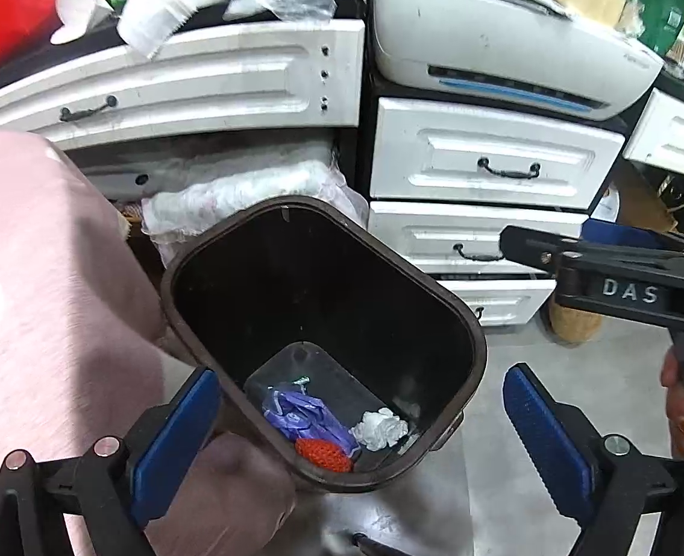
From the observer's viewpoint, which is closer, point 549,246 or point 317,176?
point 549,246

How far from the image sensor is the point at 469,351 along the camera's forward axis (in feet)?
1.05

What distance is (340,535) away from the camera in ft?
2.07

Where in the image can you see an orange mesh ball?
[325,455]

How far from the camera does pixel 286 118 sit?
1.491ft

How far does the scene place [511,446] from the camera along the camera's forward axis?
2.416 ft

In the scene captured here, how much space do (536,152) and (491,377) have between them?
0.57 meters

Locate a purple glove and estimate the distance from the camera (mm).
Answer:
(302, 413), 502 mm

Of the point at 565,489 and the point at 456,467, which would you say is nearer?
the point at 565,489

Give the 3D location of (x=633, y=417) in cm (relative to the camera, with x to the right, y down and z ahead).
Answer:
(79.9, 39.8, 73.8)

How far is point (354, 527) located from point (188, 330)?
1.958 ft

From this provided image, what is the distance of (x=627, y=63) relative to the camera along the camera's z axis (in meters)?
0.32

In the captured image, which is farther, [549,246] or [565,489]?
[549,246]

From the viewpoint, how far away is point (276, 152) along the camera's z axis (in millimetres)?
566

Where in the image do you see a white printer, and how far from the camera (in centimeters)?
(507,54), 35.0 centimeters

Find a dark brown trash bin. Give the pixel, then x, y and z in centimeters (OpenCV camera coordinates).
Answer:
(468, 325), at (11.4, 4.4, 32.0)

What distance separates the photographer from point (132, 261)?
0.26m

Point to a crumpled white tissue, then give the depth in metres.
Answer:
(379,428), 0.517 metres

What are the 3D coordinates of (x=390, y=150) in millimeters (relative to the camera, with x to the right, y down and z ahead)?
(68, -183, 508)

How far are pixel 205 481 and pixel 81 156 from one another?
0.79 meters

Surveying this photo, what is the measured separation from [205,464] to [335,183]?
16.81 inches

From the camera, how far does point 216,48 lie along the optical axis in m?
0.37

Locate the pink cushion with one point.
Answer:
[1,313]
